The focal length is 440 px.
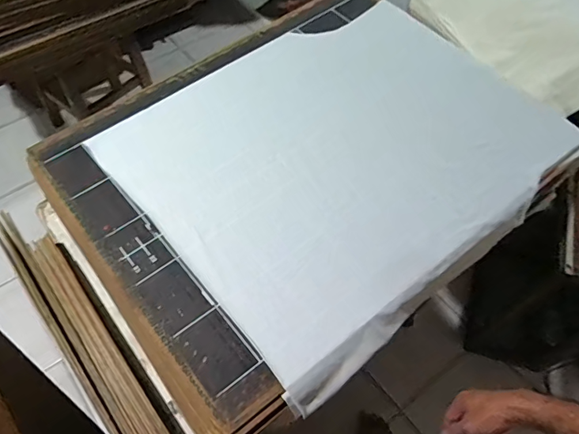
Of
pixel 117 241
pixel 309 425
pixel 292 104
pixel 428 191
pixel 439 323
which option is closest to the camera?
pixel 117 241

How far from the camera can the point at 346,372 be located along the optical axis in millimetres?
580

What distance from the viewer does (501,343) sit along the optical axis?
1.575m

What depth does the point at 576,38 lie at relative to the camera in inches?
39.45

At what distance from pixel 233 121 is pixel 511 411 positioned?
0.625 meters

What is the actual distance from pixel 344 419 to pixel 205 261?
0.918 meters

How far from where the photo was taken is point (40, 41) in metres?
1.374

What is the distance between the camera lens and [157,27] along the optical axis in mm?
2246

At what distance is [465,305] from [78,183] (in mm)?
1364

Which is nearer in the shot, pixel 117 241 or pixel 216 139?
pixel 117 241

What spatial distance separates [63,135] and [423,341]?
4.686ft

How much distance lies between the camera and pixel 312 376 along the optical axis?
0.561 metres

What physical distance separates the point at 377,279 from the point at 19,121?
2.014m

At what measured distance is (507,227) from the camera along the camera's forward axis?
0.729 meters

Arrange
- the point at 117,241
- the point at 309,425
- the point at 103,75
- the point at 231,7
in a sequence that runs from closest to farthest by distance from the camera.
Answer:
the point at 117,241 → the point at 309,425 → the point at 103,75 → the point at 231,7

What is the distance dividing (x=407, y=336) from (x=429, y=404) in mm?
268

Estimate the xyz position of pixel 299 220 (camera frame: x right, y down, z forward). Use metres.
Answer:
(0.014, 0.007, 0.705)

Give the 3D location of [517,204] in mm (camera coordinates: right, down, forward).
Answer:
(361, -17, 744)

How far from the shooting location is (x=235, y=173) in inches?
28.98

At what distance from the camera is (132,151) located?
761 millimetres

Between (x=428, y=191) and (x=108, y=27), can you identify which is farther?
(x=108, y=27)

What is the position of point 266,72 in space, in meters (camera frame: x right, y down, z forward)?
(-0.048, -0.279, 0.890)

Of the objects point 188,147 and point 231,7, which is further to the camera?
point 231,7
